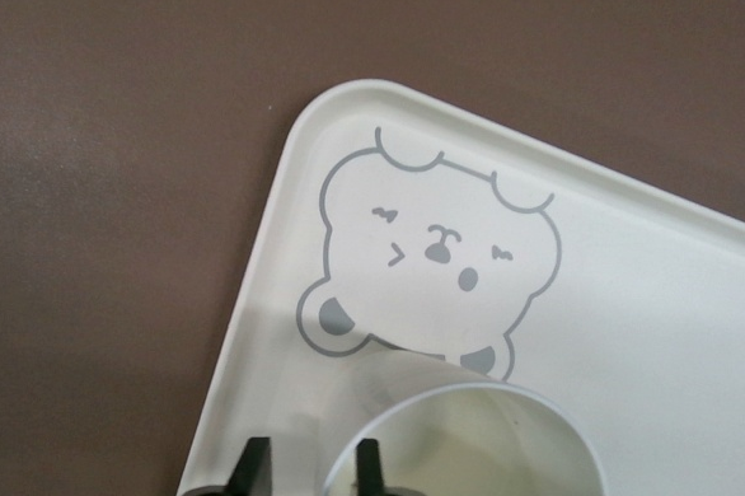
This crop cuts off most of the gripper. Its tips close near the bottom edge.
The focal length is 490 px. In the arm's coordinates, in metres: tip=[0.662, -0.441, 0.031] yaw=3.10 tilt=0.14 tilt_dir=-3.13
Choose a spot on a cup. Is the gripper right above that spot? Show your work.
Cup: pixel (469, 439)
Where the gripper would land: (311, 484)
Gap right in the image ~ 0.063 m
Gap up in the image ~ 0.005 m
Image right, in the arm's axes = (cos(yaw), sin(yaw)) = (cos(3.10), sin(3.10)) = (-0.999, 0.042)
Image up, in the arm's axes = (-sin(yaw), cos(yaw)) = (-0.042, -0.999)
Move = gap right * image right + gap up * image up = 0.063 * (-0.999, 0.042) + 0.005 * (-0.042, -0.999) = (-0.063, -0.002) m
New position = tip + move = (0.662, -0.441) + (-0.063, -0.002) = (0.599, -0.443) m
Length of the move = sqrt((-0.063)**2 + (-0.002)**2) = 0.063 m
Lined up (within 0.02 m)? 0.063 >= 0.02, so no
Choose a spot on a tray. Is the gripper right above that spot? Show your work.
Tray: pixel (427, 229)
Where the gripper would land: (311, 484)
Gap right in the image ~ 0.052 m
Gap up in the image ~ 0.085 m
Image right, in the arm's axes = (cos(yaw), sin(yaw)) = (cos(3.10), sin(3.10)) = (-0.999, 0.042)
Image up, in the arm's axes = (-sin(yaw), cos(yaw)) = (-0.042, -0.999)
Move = gap right * image right + gap up * image up = 0.052 * (-0.999, 0.042) + 0.085 * (-0.042, -0.999) = (-0.056, -0.083) m
New position = tip + move = (0.662, -0.441) + (-0.056, -0.083) = (0.606, -0.524) m
Length of the move = sqrt((-0.056)**2 + (-0.083)**2) = 0.100 m
Lined up (within 0.02 m)? 0.100 >= 0.02, so no
